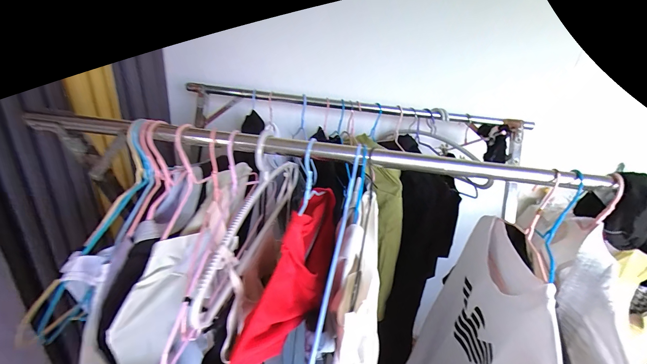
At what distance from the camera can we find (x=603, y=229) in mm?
410

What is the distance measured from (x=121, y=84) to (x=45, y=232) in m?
0.565

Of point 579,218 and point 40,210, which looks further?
point 40,210

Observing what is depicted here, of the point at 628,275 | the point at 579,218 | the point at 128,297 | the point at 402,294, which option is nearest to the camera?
the point at 128,297

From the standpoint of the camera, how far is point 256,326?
0.325 m

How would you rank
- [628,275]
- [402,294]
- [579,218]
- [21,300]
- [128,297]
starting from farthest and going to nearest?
1. [402,294]
2. [21,300]
3. [628,275]
4. [579,218]
5. [128,297]

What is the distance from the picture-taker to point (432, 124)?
836 millimetres

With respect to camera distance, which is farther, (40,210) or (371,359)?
(40,210)

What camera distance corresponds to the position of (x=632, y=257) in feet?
1.651

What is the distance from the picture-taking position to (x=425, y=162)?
0.412 m

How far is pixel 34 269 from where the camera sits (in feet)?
2.140

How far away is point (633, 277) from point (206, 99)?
111.9 centimetres

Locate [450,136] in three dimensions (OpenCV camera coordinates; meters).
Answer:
(0.411, -0.147, 0.909)

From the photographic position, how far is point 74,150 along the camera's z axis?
0.476 meters

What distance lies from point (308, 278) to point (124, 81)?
1015 mm

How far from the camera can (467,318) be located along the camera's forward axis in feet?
1.891

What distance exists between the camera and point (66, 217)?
711mm

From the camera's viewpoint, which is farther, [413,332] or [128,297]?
[413,332]

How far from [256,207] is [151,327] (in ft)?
0.891

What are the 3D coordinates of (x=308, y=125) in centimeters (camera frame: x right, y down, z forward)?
(-4.7, -18.2, 90.0)

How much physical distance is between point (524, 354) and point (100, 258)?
593 millimetres

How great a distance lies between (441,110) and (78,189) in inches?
39.48

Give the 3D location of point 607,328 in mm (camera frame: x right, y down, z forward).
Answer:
(362, 187, 359)
